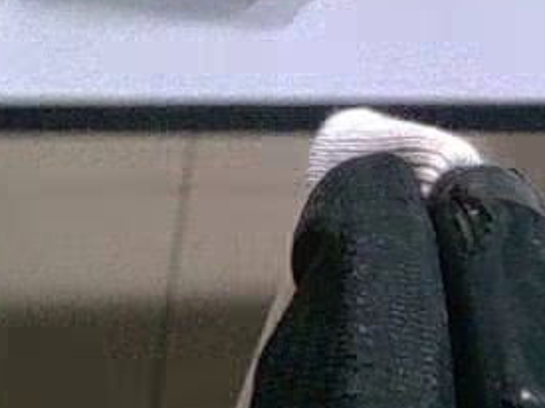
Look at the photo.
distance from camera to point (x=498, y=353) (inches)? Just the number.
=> 2.4
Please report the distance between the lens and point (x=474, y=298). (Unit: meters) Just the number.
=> 0.067
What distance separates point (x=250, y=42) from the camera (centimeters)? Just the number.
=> 30.3
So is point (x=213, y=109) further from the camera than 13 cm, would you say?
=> Yes.
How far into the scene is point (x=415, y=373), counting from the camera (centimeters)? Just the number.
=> 6.0
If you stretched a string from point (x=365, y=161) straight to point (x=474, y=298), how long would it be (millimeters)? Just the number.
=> 25
